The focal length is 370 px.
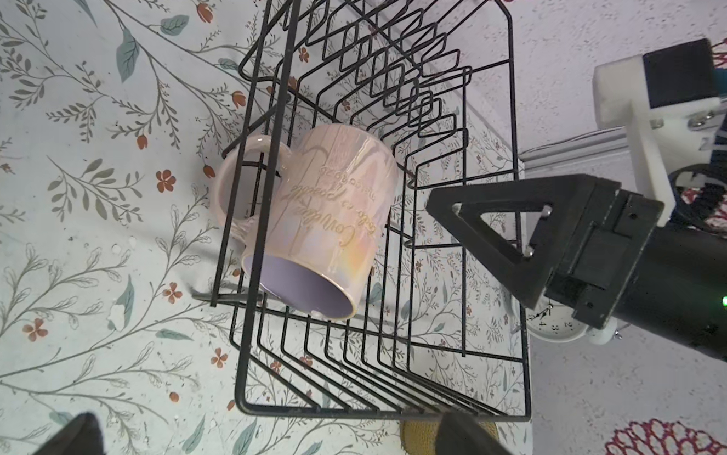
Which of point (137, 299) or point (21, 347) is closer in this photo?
point (21, 347)

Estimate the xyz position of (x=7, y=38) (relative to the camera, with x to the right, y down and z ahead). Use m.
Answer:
(-0.220, -0.111, 0.183)

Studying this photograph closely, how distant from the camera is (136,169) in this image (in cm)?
23.8

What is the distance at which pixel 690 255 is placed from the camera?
0.232 m

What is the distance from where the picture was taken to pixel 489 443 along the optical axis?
0.085m

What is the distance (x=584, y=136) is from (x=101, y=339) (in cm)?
89.6

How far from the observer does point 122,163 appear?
0.230 meters

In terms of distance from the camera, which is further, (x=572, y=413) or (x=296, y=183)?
(x=572, y=413)

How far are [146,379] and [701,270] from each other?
0.320 meters

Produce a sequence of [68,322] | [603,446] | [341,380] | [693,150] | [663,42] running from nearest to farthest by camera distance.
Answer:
1. [68,322]
2. [693,150]
3. [341,380]
4. [663,42]
5. [603,446]

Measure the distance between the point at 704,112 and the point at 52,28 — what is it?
38.2 centimetres

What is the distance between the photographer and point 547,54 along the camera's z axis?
2.161 feet

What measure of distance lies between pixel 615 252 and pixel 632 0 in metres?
0.505

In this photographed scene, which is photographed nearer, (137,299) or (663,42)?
(137,299)

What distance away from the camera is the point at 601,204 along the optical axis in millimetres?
212

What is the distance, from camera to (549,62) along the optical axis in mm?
672

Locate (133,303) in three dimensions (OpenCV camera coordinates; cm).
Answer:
(-15.9, 5.0, 22.7)

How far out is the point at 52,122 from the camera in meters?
0.198

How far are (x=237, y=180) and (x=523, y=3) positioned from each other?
1.650ft

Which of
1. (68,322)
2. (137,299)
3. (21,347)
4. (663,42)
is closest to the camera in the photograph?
(21,347)

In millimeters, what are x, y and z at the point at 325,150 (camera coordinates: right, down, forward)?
(-29, -51, 260)

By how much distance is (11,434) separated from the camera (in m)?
0.167

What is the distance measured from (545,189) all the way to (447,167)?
1.294ft
